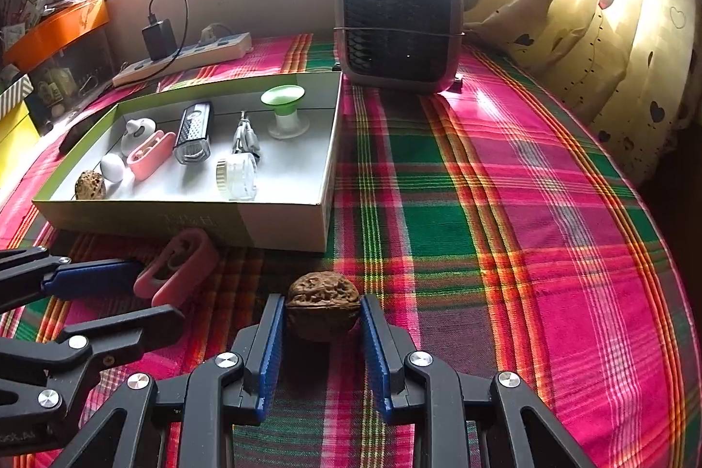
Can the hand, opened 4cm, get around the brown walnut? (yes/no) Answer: yes
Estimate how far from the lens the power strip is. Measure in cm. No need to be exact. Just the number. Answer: 37
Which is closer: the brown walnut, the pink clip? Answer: brown walnut
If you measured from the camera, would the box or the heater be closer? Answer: box
